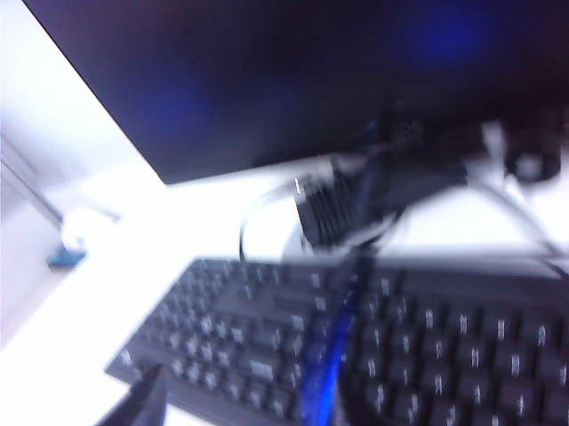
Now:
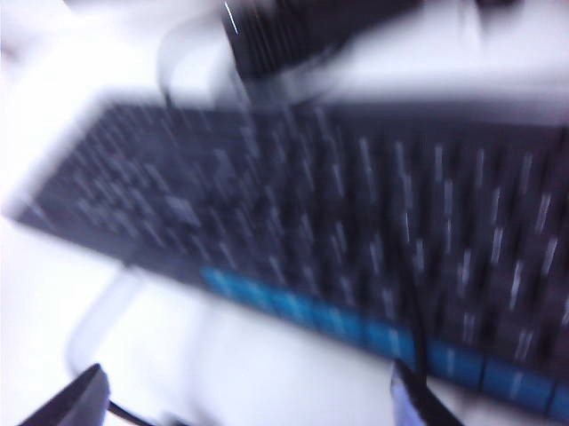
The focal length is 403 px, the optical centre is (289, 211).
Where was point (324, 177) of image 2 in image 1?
[393, 342]
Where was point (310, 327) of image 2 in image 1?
out of view
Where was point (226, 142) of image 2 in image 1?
[298, 303]
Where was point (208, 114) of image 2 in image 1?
[281, 275]
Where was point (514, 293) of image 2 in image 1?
out of view
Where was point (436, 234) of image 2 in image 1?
[510, 408]
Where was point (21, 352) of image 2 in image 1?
out of view
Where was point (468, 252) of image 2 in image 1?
out of view
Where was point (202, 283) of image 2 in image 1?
out of view
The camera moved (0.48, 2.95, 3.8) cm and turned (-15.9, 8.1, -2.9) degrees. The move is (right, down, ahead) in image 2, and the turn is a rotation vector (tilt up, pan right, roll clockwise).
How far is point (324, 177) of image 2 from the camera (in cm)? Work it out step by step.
In image 1: (393, 342)
Lens distortion: small
With the camera's turn undone = (393, 342) rotated by (15.9, -8.1, 2.9) degrees = (327, 227)
Disparity in y = 227 − 177 = 50 px
Pixels from centre = 227 − 211 = 16 px
Depth = (focal length × move down − pixels from centre × move ahead) / disparity = (403 × 2.95 − 16 × 3.8) / 50 = (1188.85 − 60.8) / 50 = 1128.05 / 50 = 22.6 cm
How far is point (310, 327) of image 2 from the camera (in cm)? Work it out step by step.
In image 1: out of view, so can't triangulate
Estimated depth ≈ 19.0 cm
